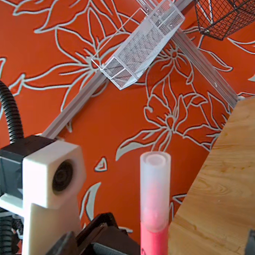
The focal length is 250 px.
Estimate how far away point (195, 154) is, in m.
0.877
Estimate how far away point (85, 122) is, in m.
0.723
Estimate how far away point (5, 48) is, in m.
0.659
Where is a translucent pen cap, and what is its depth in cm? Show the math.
Location: (155, 191)
Opposite edges: (155, 151), (155, 231)
Span in the image = 231 - 151 = 80 px
Actual span ≈ 3.8 cm
Distance = focal length × actual span / span in the image = 250 × 3.8 / 80 = 11.9 cm
